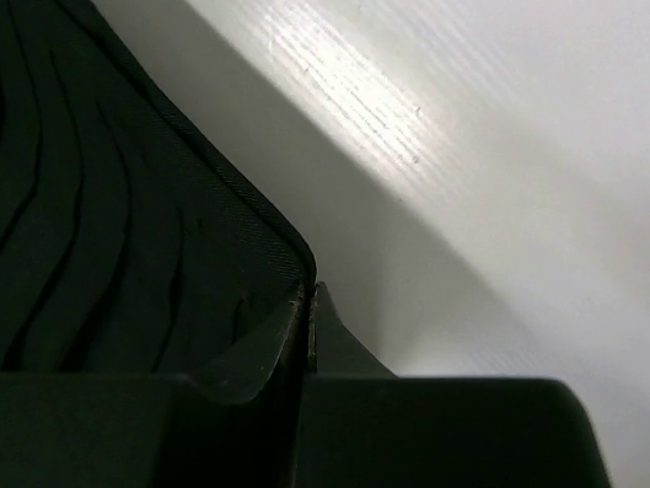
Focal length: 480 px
point [639, 282] depth beyond point [392, 407] - 0.178 m
point [541, 240] observed depth - 0.222 m
est. distance point [325, 188] to point [637, 306] - 0.154 m
point [194, 79] z-depth - 0.271 m
estimated depth of point [325, 188] - 0.247 m
distant one of point [637, 306], point [402, 321] - point [402, 321]
